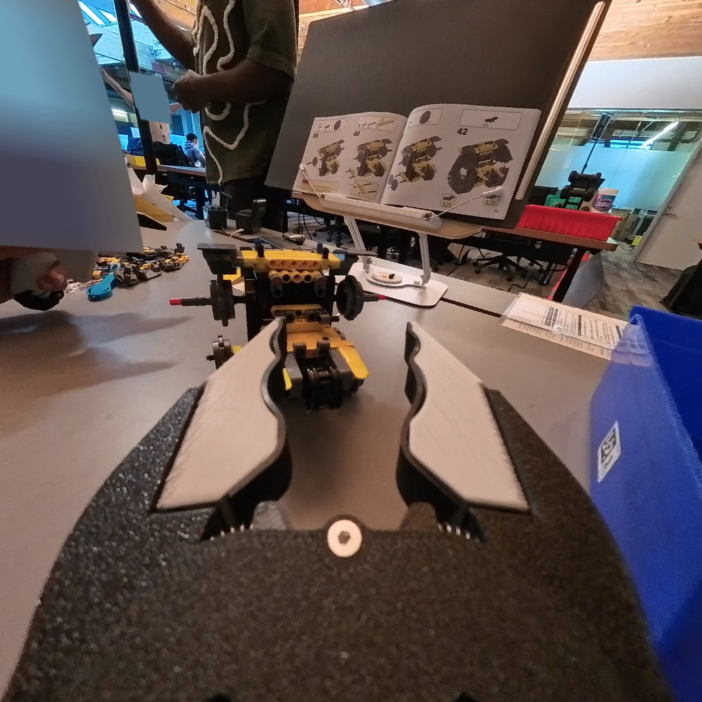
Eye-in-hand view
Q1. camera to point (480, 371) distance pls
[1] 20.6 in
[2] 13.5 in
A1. 2

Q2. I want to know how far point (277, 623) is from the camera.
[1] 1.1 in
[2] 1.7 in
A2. 2

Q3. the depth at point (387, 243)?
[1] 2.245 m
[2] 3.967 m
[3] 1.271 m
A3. 1

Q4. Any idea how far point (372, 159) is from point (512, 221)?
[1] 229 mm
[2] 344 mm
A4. 1

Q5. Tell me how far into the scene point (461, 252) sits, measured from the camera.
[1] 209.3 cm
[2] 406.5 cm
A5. 2

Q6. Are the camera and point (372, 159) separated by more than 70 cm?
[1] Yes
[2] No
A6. 2

